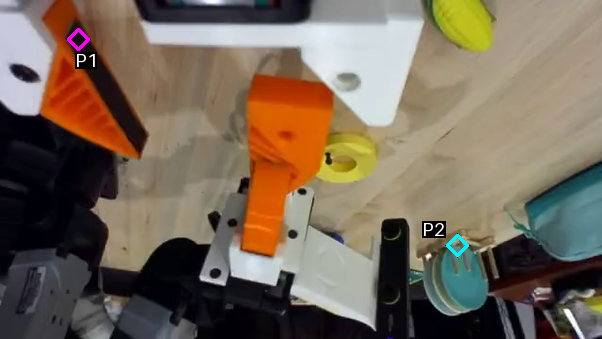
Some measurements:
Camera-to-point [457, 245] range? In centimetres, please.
66.8cm
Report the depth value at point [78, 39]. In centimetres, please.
14.3cm
